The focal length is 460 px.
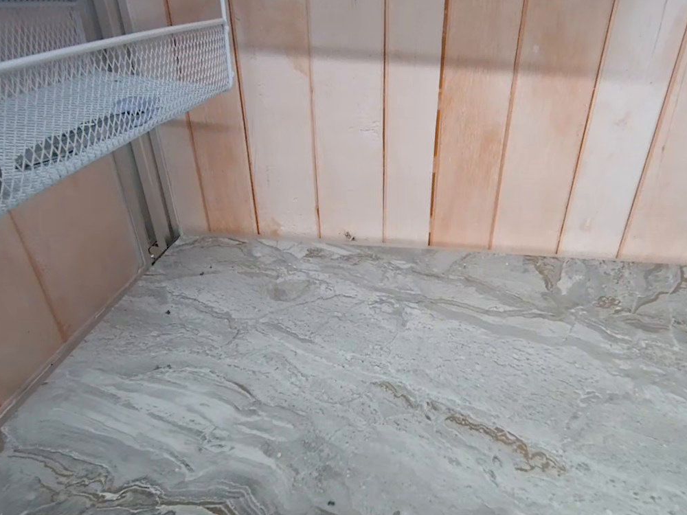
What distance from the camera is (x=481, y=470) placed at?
231mm

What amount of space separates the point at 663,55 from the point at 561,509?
35.5cm

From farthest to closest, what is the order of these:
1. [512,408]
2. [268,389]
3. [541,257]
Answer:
[541,257] → [268,389] → [512,408]

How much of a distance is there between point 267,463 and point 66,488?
99 mm

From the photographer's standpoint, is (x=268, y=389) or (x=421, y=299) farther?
(x=421, y=299)

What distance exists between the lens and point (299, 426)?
26.5 cm

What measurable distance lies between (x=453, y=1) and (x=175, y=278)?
31.4cm

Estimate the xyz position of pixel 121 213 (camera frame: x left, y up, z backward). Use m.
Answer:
(0.203, 0.035, -0.467)

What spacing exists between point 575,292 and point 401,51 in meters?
0.242

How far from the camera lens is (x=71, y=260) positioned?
421mm

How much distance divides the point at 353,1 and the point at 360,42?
0.028 m

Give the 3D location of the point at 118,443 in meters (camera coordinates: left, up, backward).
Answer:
(0.122, -0.097, -0.265)

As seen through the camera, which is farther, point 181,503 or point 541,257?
point 541,257

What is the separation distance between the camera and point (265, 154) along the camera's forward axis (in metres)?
0.464

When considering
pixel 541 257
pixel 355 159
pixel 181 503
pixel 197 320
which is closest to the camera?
pixel 181 503

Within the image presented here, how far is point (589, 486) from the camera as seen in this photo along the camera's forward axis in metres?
0.217

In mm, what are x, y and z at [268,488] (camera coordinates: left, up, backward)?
(37, -111, -234)

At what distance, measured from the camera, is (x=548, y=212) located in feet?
1.414

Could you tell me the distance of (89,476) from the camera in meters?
0.248

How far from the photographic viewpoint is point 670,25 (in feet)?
1.183

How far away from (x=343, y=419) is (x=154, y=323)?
0.169 meters

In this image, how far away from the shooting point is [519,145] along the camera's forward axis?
0.412 metres
